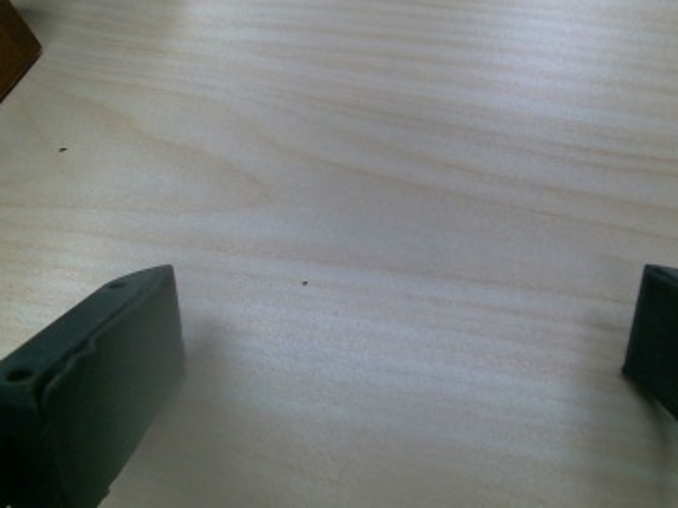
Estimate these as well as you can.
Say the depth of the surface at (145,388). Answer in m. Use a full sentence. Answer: The depth of the surface at (145,388) is 0.074 m.
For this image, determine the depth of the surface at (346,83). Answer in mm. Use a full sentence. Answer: The surface at (346,83) lies at roughly 132 mm from the camera.
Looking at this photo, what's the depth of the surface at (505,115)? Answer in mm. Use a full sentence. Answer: In this image, the depth of the surface at (505,115) is roughly 124 mm.
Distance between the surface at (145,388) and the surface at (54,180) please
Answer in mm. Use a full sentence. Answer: distance from the surface at (145,388) to the surface at (54,180) is roughly 75 mm
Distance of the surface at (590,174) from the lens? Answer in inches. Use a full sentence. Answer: The depth of the surface at (590,174) is 4.5 in.
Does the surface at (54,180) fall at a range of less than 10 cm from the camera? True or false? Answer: false
